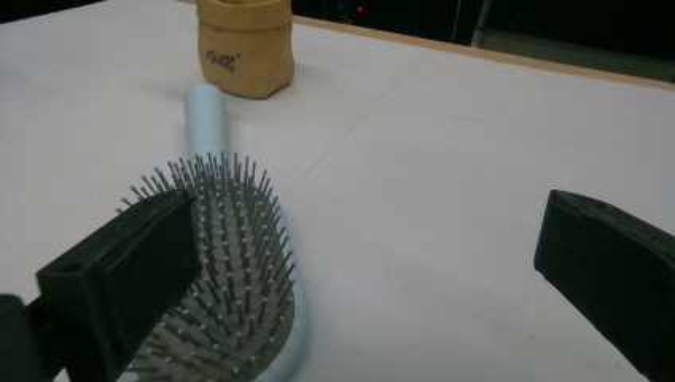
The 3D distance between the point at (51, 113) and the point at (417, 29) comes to 158.4 cm.
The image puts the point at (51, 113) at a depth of 27.7 cm.
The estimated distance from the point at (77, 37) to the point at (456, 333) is 51.6 cm.
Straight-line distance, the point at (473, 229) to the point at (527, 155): 9.4 cm.
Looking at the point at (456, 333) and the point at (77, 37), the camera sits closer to the point at (456, 333).
